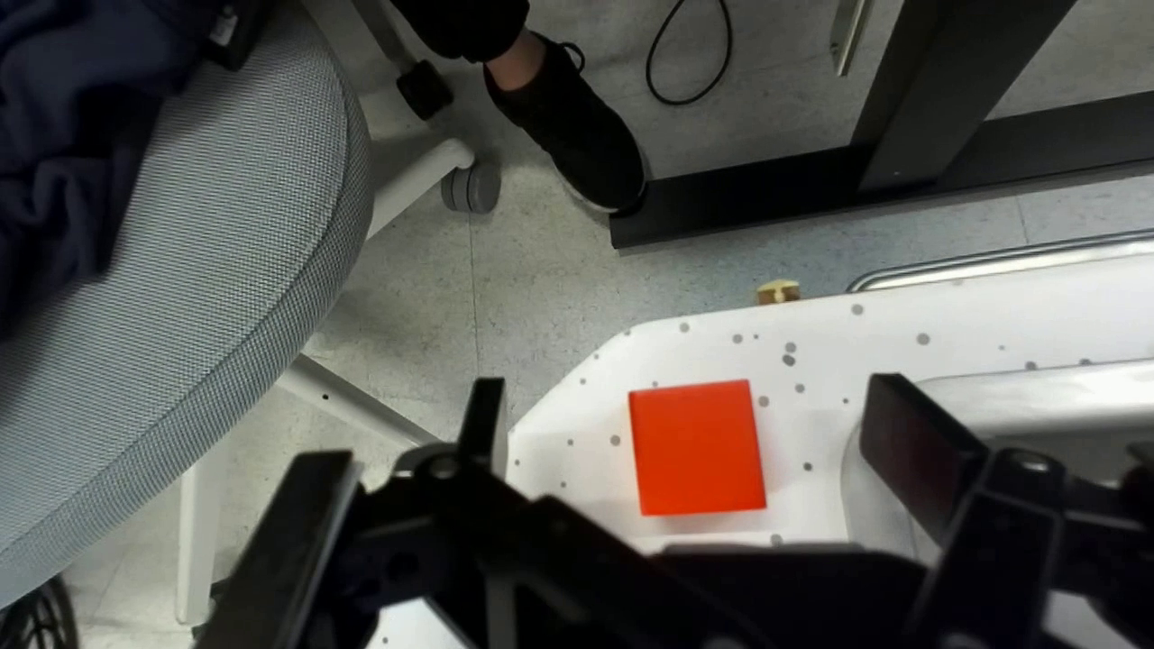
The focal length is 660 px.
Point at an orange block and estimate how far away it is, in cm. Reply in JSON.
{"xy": [697, 448], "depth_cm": 16.1}
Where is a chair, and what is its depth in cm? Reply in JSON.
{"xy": [225, 270], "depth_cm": 35.7}
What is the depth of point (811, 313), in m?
0.182
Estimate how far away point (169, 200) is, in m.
0.373
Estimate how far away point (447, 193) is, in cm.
79.5
